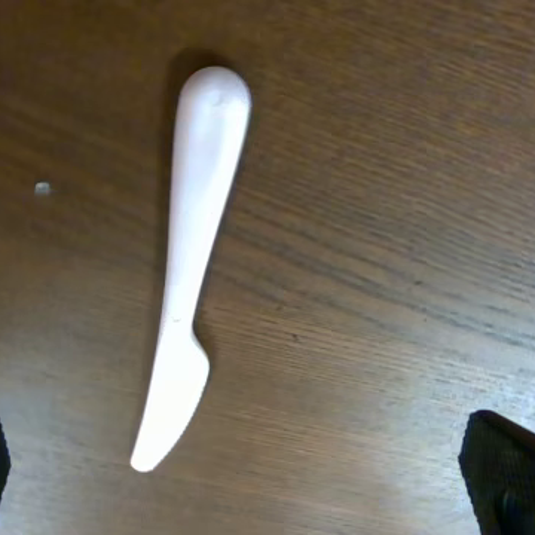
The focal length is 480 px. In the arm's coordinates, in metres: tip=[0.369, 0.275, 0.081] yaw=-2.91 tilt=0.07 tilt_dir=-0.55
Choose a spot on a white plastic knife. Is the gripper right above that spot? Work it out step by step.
White plastic knife: at (182, 297)
Spot straight below the gripper: (248, 262)
Offset right in the image ~ -0.025 m
Offset up in the image ~ -0.013 m
Image right, in the arm's axes = (cos(yaw), sin(yaw)) = (cos(-2.91), sin(-2.91)) = (-0.973, -0.230)
Image up, in the arm's axes = (-sin(yaw), cos(yaw)) = (0.230, -0.973)
Move = offset right * image right + offset up * image up = -0.025 * (-0.973, -0.230) + (-0.013) * (0.230, -0.973) = (0.021, 0.018) m
New position = tip + move = (0.369, 0.275) + (0.021, 0.018) = (0.390, 0.293) m
Distance to move = sqrt(0.021**2 + 0.018**2) = 0.028 m
Lined up (within 0.02 m)? 0.028 >= 0.02, so no
